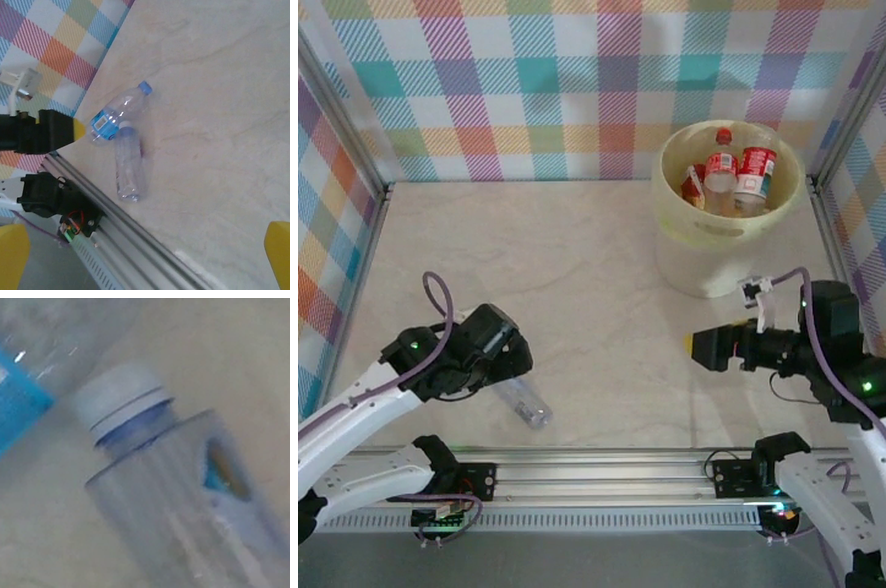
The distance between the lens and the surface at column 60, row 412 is ten inches.
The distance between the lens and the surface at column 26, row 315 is eight inches.
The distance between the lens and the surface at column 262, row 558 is eight inches.
